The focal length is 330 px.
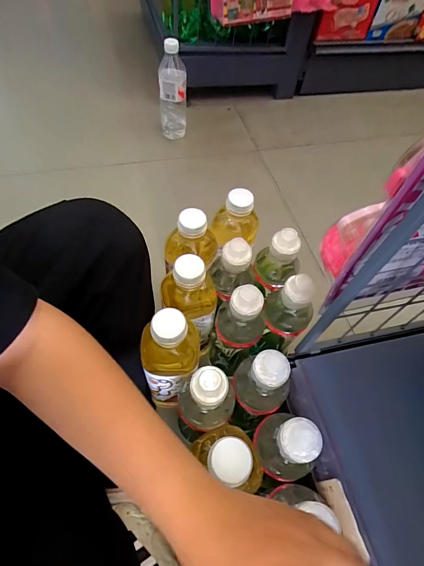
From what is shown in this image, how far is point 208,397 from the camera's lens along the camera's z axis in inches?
13.21

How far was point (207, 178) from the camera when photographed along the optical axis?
0.81 m

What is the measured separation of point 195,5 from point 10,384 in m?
0.89

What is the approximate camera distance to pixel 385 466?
482 mm

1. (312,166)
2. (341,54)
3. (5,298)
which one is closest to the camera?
(5,298)

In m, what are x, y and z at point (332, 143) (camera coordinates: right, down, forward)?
(0.350, -0.406, 0.960)

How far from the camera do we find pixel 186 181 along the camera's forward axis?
0.83 m

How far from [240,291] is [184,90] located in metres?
0.62

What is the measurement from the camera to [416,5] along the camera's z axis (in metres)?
0.98

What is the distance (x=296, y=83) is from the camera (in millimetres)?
1027

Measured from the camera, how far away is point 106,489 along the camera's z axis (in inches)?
15.70

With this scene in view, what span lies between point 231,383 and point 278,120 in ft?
2.66

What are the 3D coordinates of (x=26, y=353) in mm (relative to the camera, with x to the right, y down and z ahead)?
(-148, 56, 264)

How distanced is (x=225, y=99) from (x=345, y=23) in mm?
397

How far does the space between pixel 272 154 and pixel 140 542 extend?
86.3cm

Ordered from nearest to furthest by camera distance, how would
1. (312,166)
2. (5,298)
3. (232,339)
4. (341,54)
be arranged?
(5,298) → (232,339) → (312,166) → (341,54)

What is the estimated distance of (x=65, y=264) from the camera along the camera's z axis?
38.9 centimetres

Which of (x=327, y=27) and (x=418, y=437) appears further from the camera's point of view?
(x=327, y=27)

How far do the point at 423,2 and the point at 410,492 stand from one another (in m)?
1.28

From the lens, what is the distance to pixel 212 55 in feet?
2.96

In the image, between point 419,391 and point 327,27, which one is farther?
point 327,27

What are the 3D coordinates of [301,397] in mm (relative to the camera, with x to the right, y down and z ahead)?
(111, 142, 410)

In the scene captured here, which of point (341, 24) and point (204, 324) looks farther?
point (341, 24)
